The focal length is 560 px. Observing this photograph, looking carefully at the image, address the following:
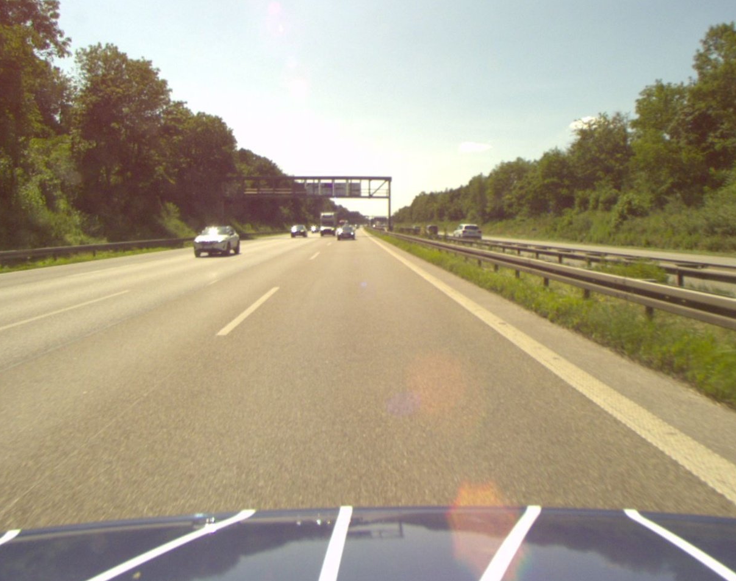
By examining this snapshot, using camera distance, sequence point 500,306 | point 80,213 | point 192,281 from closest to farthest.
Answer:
point 500,306
point 192,281
point 80,213

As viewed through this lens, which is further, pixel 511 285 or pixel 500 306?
pixel 511 285

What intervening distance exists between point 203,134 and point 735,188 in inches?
2312

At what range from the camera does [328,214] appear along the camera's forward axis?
258ft

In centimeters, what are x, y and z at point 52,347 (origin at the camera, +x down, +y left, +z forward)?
(79, 455, 790)

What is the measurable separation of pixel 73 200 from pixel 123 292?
102ft

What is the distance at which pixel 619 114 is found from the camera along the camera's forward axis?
242ft

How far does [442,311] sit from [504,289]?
2.24 meters

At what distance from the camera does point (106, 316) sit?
10485mm

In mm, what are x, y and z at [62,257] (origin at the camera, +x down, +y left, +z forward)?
(-1921, 17109, 30174)

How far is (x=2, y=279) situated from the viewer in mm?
18978

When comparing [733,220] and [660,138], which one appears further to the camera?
[660,138]

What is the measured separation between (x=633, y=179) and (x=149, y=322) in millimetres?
66122

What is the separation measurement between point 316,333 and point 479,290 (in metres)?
5.60

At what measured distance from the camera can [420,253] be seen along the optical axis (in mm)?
25146

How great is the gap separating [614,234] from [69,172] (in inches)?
1992

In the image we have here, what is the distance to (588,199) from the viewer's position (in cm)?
7320

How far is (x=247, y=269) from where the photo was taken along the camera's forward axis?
20.8 m

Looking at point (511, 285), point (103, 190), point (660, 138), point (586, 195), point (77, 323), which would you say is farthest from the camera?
point (586, 195)

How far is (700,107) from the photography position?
48519 millimetres

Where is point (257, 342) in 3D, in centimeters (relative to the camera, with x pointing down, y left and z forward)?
(71, 161, 797)

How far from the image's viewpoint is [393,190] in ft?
244

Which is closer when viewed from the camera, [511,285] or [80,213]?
[511,285]
